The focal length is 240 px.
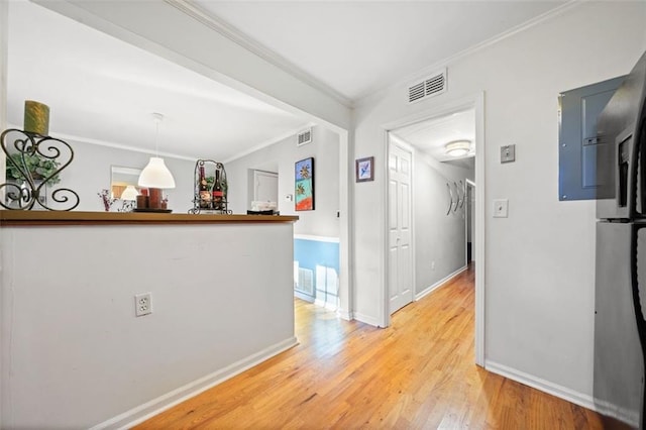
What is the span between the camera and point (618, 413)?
92 cm

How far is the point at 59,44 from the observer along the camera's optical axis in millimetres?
1743

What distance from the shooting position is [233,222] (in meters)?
1.72

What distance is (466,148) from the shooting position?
10.6ft

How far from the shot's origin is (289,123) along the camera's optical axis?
3244mm

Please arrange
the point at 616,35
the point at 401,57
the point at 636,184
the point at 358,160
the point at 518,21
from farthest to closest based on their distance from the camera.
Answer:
the point at 358,160 → the point at 401,57 → the point at 518,21 → the point at 616,35 → the point at 636,184

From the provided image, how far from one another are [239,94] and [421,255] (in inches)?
118

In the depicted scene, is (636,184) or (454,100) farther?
(454,100)

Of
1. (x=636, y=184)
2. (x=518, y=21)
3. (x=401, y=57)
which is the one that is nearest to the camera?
(x=636, y=184)

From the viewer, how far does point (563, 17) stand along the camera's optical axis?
4.83 ft

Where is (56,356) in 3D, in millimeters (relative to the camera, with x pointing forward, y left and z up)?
(1088, 1189, -632)

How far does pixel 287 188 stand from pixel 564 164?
3.00m

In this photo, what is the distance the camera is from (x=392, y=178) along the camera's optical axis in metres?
2.80

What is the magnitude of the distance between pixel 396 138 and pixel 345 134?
0.64 m

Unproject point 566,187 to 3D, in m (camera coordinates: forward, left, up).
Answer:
(1.45, -1.44, 0.16)

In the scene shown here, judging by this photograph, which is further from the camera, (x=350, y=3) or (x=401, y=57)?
(x=401, y=57)

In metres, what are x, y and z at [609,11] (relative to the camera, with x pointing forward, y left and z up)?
(1.35, -1.58, 1.12)

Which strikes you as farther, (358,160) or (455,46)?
(358,160)

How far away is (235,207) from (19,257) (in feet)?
13.0

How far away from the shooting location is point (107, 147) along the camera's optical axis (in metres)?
4.05

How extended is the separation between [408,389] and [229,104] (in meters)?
3.04

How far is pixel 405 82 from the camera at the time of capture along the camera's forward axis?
2209 mm

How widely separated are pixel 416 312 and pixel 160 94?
3.60 metres
